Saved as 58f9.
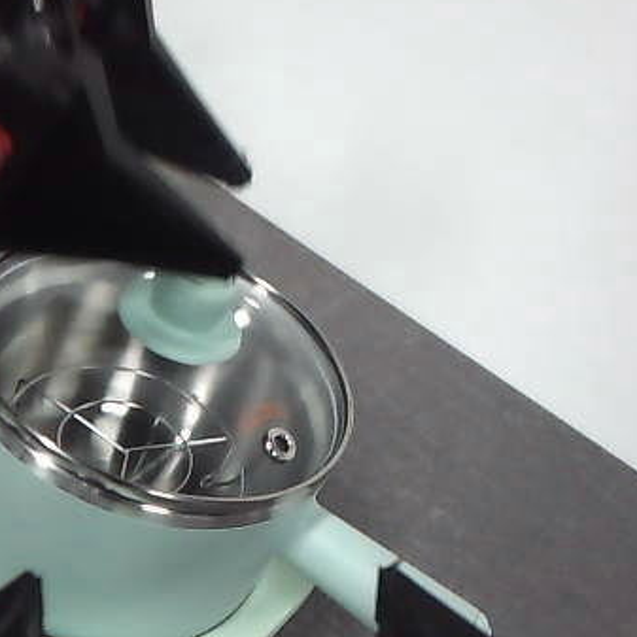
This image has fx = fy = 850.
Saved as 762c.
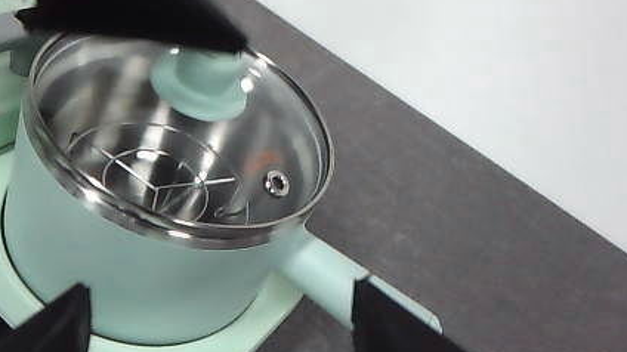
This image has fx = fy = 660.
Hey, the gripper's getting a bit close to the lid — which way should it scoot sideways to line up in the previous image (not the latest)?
Left.
